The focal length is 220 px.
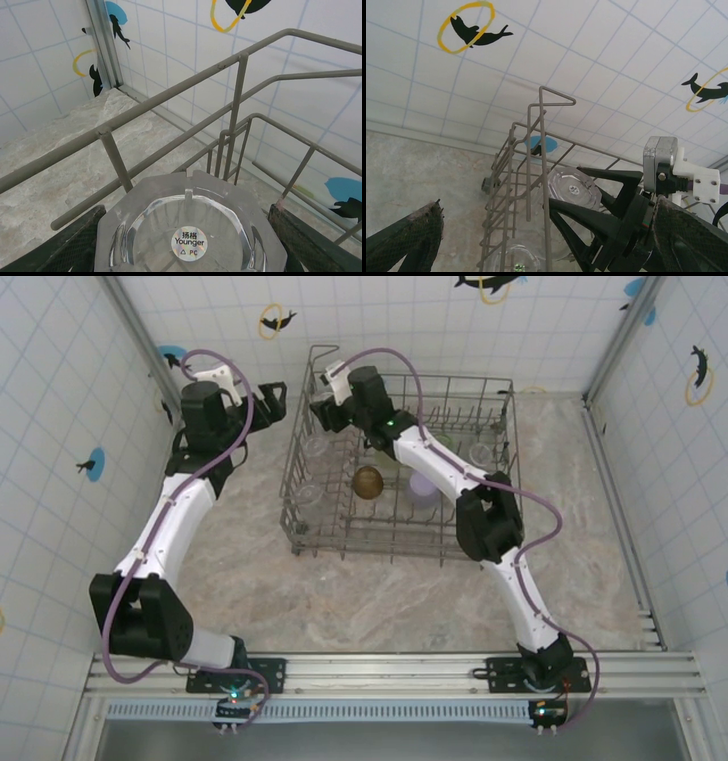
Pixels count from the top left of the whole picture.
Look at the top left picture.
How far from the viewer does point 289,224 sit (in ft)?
0.246

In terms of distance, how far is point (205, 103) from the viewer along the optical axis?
1.358 feet

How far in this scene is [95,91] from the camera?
0.589m

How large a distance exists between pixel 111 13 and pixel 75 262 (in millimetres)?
511

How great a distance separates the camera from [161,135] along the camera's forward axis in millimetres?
429

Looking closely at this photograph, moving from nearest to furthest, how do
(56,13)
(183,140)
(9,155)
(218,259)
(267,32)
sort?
(218,259) < (183,140) < (267,32) < (9,155) < (56,13)

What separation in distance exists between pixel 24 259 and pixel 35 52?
0.506 m

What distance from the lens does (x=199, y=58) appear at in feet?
1.190

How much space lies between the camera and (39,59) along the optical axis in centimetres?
45.2

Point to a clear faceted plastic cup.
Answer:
(189, 226)

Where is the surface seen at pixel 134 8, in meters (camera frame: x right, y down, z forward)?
(-0.090, -0.236, 0.407)

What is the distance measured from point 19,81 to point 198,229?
1.698 feet

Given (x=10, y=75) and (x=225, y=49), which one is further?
(x=10, y=75)

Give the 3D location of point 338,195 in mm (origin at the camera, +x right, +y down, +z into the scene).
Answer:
(224, 85, 317)

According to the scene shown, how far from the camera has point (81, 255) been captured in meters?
0.073

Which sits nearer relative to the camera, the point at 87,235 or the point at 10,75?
the point at 87,235

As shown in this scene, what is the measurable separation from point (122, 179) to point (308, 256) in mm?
82

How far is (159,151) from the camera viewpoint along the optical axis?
0.423 ft
